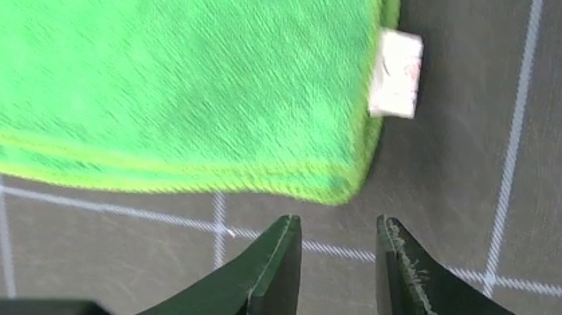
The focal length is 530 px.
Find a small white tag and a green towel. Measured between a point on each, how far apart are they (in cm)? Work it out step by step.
Small white tag: pixel (395, 69), depth ~ 16.7 cm
Green towel: pixel (148, 18), depth ~ 18.3 cm
Offset in the image plane ~ 8.8 cm
Depth offset = 18.3 - 16.7 = 1.6 cm
Total distance = sqrt(offset in the image plane**2 + depth offset**2) = sqrt(8.8**2 + 1.6**2) = 8.9 cm
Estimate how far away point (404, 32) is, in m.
0.169
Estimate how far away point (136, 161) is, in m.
0.201
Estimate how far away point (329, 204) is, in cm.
19.2
